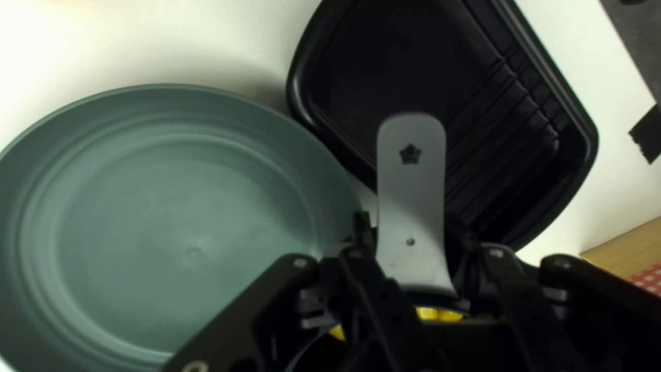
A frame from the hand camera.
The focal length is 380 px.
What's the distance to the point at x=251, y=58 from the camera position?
9.8 inches
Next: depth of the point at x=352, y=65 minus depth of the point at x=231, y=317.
6.5 inches
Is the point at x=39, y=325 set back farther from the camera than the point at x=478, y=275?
Yes
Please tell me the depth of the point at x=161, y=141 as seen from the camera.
9.7 inches
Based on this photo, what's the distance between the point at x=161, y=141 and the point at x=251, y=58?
3.1 inches
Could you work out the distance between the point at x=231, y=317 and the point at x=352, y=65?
8.1 inches
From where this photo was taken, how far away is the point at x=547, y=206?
12.5 inches
